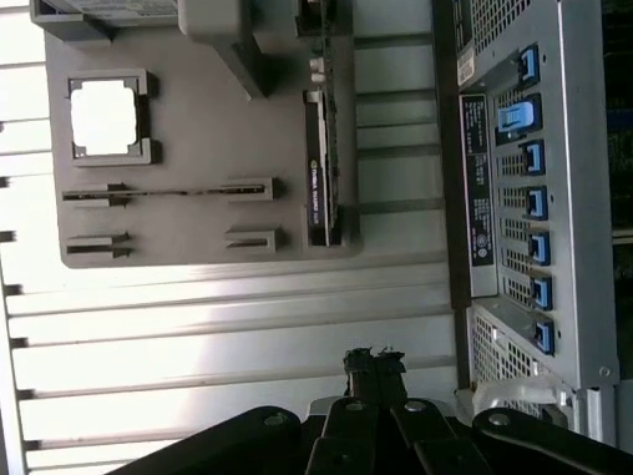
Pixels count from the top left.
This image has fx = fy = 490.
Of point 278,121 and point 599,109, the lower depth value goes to point 599,109.
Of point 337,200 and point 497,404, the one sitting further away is point 337,200.
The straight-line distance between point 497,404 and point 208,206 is 23.2 cm.
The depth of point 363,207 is 36.0 cm.
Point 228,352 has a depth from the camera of 37.4 cm.
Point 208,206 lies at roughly 35.8 cm from the camera.
